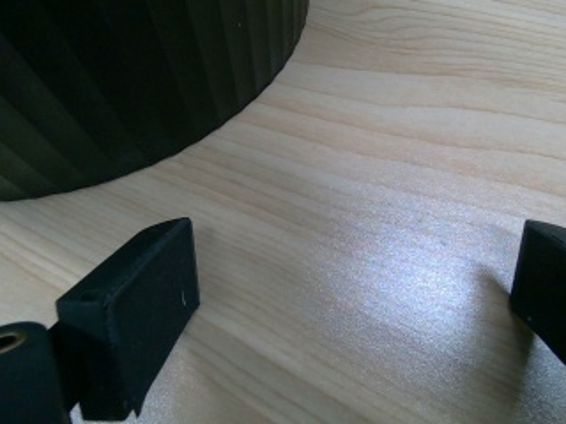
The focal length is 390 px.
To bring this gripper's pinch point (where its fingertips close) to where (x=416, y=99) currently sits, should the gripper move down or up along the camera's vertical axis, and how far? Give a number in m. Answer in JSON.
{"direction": "up", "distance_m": 0.045}

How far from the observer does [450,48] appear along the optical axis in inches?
5.52

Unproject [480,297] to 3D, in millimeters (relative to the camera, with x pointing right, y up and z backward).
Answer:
(52, -22, -96)

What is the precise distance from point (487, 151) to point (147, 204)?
0.350 feet

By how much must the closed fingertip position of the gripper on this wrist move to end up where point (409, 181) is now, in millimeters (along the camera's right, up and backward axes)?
(19, 16, -3)

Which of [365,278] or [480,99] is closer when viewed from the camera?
[365,278]

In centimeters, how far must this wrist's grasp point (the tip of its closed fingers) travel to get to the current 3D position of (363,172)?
2.0

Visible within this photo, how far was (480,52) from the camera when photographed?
0.138 metres

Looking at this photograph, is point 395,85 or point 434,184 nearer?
point 434,184

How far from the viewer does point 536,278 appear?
74 mm

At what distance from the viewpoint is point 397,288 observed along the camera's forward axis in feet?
0.325

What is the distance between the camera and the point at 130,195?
121mm

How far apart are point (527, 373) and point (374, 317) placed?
0.127 ft

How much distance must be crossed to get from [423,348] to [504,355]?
0.78 inches

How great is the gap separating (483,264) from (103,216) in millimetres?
110

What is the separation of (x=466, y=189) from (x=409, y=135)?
0.026m

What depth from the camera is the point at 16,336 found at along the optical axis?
5.9 cm

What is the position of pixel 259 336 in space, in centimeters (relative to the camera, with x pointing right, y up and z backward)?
(-0.6, -3.1, -9.7)

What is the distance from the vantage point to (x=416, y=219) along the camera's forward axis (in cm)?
10.8

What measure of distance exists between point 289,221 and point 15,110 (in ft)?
0.228

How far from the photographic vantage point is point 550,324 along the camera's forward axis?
7.1cm

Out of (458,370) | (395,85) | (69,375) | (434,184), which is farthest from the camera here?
(395,85)

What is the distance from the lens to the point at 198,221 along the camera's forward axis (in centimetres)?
11.4

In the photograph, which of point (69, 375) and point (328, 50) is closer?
point (69, 375)

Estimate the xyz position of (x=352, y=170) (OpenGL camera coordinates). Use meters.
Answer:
(0.022, 0.013, -0.118)

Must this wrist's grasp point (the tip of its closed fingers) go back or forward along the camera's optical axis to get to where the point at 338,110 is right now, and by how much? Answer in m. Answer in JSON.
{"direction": "forward", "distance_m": 0.019}

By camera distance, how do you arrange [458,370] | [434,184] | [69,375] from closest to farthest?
[69,375] → [458,370] → [434,184]
